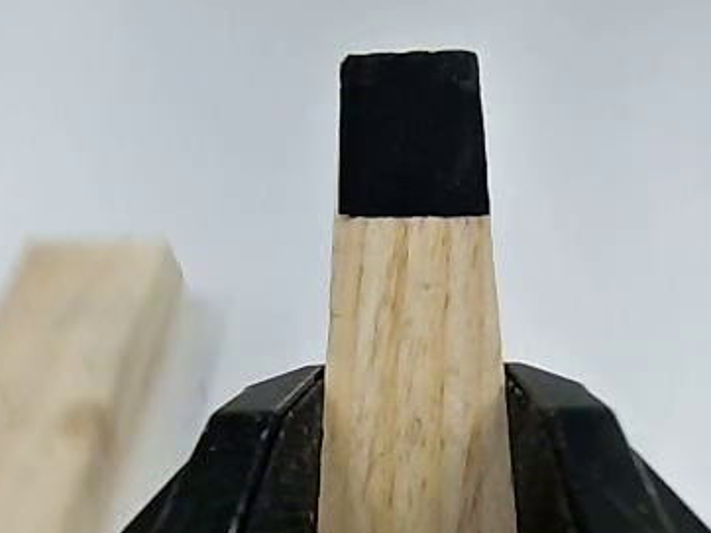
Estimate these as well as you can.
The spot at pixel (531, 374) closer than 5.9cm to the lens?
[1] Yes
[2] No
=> [2] No
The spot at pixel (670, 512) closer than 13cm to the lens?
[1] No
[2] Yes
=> [2] Yes
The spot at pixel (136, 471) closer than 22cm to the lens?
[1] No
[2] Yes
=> [2] Yes
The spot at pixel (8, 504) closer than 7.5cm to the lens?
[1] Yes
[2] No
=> [2] No
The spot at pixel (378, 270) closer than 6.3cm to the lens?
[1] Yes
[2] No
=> [2] No
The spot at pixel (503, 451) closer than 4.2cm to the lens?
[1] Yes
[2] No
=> [2] No
